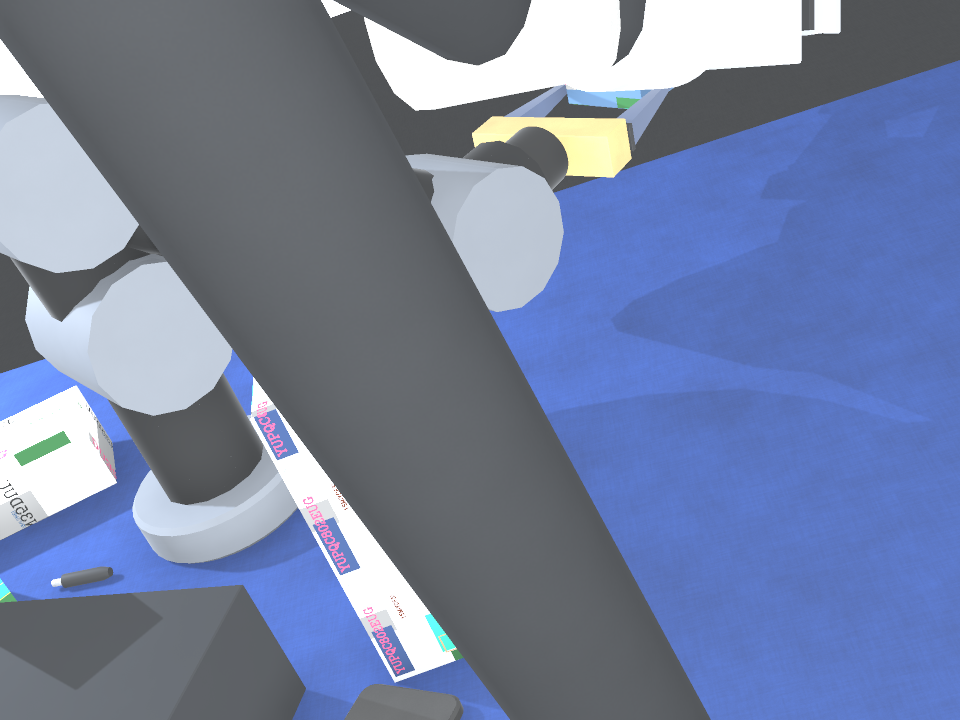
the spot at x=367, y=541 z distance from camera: 65.9 centimetres
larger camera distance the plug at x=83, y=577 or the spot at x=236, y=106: The plug at x=83, y=577
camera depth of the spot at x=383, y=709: 68.7 centimetres
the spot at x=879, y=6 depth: 317.2 centimetres
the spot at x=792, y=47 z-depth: 58.9 centimetres
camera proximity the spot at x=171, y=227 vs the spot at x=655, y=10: The spot at x=171, y=227
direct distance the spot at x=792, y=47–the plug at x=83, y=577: 63.1 centimetres
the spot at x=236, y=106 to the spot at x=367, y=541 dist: 46.7 centimetres
